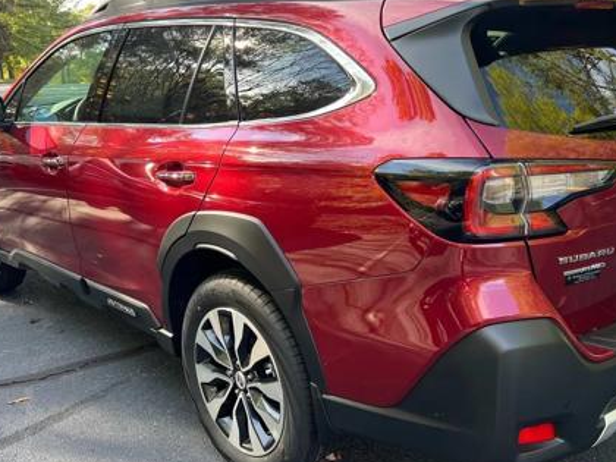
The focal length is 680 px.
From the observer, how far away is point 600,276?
6.32ft

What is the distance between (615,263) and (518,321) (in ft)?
1.45

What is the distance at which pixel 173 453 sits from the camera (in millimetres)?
2787

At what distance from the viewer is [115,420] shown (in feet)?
10.0

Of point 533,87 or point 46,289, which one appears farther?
point 46,289

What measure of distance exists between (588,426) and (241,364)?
1214 millimetres

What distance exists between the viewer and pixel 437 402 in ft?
6.12

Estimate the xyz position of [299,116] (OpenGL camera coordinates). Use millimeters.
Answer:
(-25, 369, -2207)

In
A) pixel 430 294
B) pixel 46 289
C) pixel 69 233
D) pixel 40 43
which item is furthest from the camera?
pixel 40 43

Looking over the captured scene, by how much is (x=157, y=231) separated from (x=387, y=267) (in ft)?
3.82

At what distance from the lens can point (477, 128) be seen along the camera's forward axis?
182cm

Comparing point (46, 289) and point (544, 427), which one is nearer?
point (544, 427)

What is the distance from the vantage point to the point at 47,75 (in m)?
3.77

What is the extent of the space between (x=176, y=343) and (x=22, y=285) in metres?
2.35

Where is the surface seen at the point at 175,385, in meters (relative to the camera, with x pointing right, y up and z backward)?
(-0.63, -0.74, -3.34)

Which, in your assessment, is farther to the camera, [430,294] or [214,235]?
[214,235]

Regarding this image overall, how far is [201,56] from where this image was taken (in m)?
2.69

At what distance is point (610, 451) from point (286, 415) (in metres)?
1.34

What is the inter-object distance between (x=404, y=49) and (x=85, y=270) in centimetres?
205

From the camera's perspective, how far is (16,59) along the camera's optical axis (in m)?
58.8

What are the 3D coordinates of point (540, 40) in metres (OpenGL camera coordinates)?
(0.74, 0.61, -2.12)

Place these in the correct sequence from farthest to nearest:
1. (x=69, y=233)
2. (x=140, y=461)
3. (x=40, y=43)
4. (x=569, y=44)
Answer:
(x=40, y=43) → (x=69, y=233) → (x=140, y=461) → (x=569, y=44)

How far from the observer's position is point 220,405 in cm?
267
